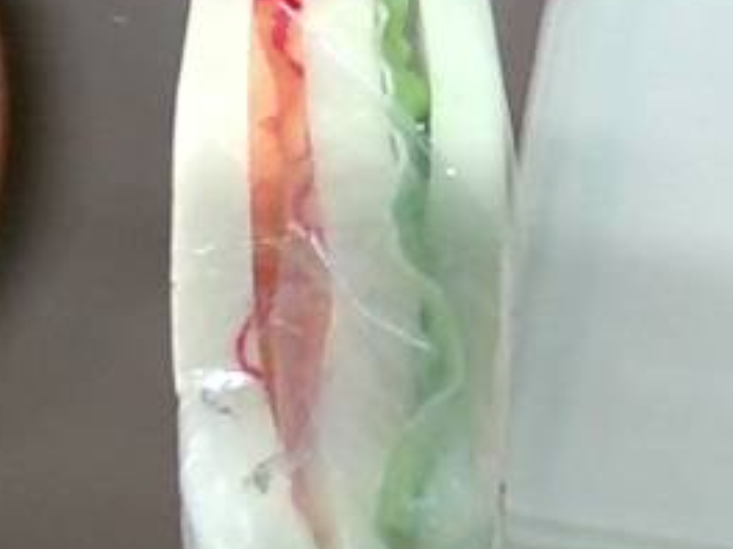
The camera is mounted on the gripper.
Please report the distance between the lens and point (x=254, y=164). Around 143 mm.
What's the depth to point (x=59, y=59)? The depth is 446 mm.
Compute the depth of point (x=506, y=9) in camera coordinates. 428 mm from the camera.
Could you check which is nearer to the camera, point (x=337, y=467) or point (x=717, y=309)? Point (x=337, y=467), it seems.
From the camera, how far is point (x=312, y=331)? I'd estimate 135 mm.
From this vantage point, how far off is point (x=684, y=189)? Maybe 439 mm.
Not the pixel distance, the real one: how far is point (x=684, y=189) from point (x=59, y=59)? Approximately 264 mm.
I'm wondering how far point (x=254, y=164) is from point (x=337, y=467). Somewhere around 41 mm.
